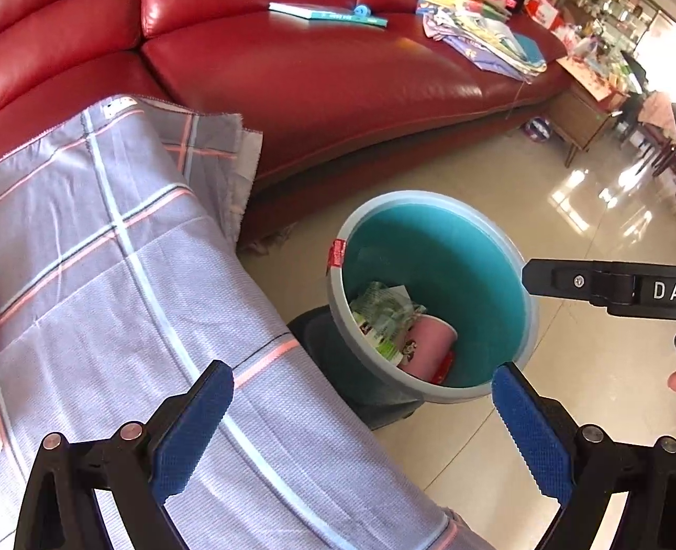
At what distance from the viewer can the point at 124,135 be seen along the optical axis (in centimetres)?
25.6

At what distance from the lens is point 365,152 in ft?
2.015

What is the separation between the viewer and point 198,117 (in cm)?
36.7

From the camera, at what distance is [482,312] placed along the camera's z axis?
39.5 centimetres

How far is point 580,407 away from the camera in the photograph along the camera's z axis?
715 mm

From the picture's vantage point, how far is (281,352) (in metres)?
0.188

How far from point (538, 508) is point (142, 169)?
103.1cm

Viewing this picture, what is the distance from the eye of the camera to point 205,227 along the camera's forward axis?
0.726 ft

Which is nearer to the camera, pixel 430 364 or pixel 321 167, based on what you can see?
pixel 430 364

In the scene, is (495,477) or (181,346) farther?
(495,477)

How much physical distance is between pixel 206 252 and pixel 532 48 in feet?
3.840

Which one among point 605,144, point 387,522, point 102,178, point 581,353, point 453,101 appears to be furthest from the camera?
point 605,144

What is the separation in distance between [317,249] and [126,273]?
2.045 ft

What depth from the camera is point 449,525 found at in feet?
0.488

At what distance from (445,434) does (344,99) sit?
71.3cm

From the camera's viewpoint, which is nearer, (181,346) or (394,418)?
(181,346)

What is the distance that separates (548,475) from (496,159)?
144.3 cm

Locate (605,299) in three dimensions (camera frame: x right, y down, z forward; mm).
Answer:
(108, 10, 97)

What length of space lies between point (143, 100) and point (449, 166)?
1.044m

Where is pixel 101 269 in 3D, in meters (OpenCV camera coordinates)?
(-0.173, -0.004, 0.188)

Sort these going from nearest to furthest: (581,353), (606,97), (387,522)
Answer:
(387,522), (581,353), (606,97)

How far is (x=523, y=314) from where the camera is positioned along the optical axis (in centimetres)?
31.5

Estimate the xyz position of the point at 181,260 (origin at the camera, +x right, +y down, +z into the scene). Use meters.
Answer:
(-0.108, -0.010, 0.204)
